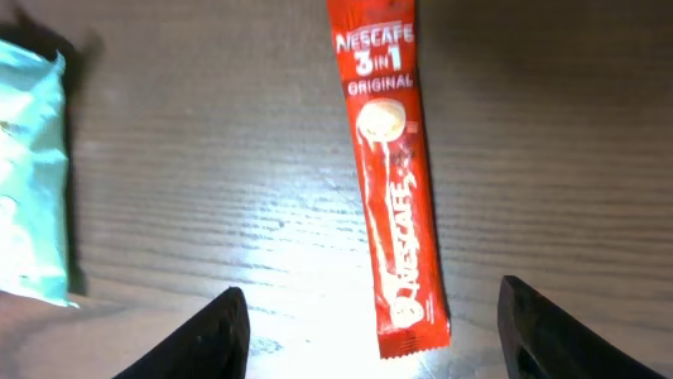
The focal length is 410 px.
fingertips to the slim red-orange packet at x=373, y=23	11 cm.
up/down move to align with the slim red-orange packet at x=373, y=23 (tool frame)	Up 6 cm.
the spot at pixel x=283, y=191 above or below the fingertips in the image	Above.
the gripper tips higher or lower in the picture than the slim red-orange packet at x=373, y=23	Lower.
